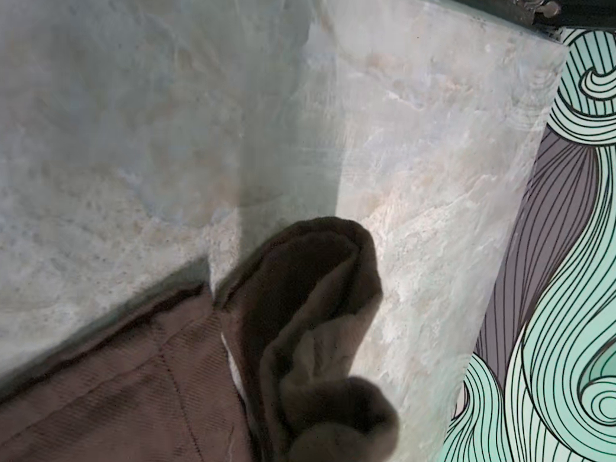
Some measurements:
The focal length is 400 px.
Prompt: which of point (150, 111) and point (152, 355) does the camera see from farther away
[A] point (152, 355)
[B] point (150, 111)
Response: A

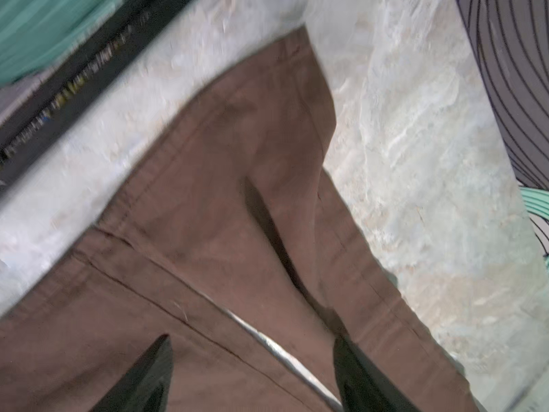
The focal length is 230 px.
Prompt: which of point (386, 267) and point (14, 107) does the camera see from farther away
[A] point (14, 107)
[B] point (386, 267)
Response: B

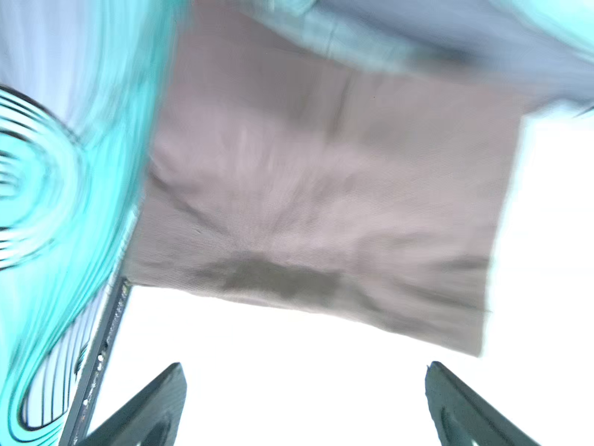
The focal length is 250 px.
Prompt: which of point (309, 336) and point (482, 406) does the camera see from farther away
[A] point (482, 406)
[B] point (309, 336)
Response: B

